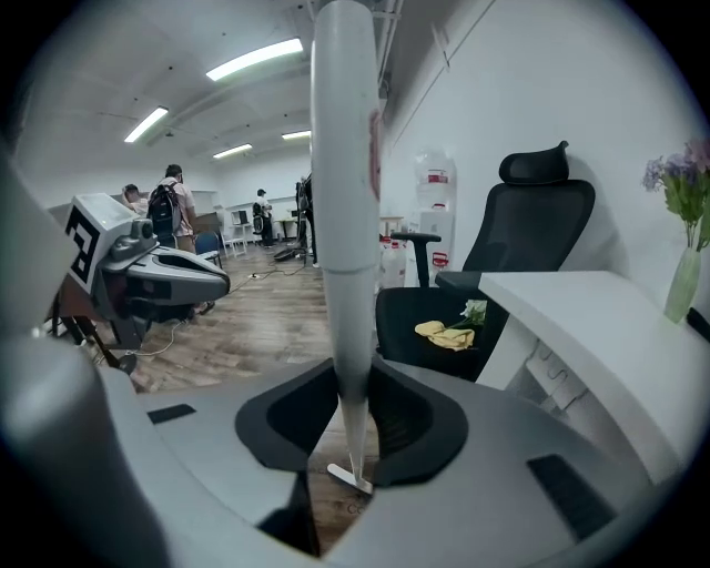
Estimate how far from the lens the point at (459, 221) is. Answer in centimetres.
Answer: 112.3 centimetres
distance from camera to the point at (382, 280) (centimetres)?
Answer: 192.4 centimetres
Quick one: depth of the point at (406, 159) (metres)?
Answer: 2.159 metres
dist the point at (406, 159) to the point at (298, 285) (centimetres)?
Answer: 245.3 centimetres
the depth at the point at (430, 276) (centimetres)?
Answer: 119.2 centimetres
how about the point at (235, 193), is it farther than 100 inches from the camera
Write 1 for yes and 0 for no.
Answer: 1
